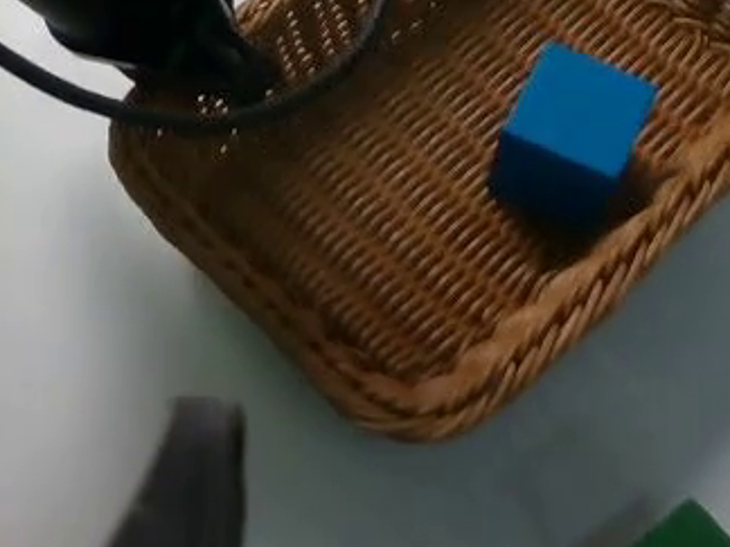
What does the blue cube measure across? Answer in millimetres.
51 millimetres

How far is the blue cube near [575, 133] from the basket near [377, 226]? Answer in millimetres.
96 millimetres

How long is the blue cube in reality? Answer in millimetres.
74 millimetres

